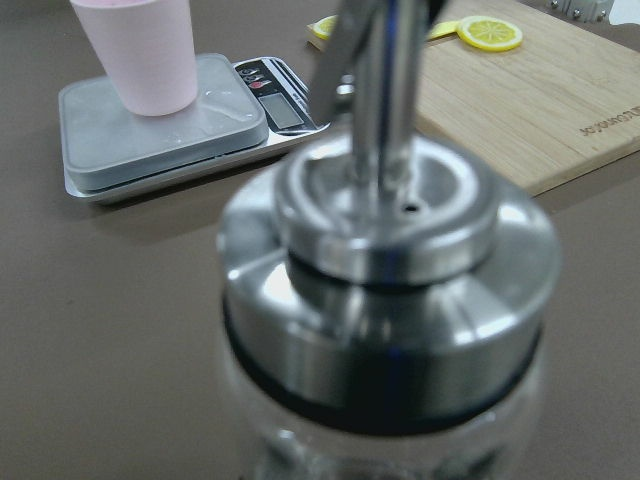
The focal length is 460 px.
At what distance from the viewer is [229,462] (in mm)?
210

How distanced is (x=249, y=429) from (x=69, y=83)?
0.429 meters

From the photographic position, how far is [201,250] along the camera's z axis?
30.4 cm

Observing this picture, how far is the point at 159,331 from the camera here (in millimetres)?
262

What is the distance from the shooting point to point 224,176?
1.177 ft

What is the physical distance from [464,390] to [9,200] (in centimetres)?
34.9

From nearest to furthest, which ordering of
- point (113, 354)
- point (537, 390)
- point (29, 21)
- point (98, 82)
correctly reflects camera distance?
point (537, 390) < point (113, 354) < point (98, 82) < point (29, 21)

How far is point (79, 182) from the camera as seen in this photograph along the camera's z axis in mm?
314

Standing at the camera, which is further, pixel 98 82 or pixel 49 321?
pixel 98 82

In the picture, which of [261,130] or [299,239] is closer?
[299,239]

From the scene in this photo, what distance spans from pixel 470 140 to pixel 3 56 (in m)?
0.540

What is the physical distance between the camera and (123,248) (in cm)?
30.9

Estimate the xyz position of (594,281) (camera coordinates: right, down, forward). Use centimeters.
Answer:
(16.0, 2.5, 27.1)

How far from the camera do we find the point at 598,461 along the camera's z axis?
0.665ft

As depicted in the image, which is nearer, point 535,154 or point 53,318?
point 53,318

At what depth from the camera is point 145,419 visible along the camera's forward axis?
0.226 meters

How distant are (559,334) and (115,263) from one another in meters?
0.269

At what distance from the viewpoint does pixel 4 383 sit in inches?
9.57

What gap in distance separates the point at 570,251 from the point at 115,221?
0.998 feet

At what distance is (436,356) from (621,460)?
11.2cm

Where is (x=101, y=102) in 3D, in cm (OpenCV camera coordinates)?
(-17.7, -10.9, 37.1)

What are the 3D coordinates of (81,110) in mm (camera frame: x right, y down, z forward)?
(-189, -101, 364)

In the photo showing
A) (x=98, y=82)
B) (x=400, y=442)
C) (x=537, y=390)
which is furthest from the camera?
(x=98, y=82)
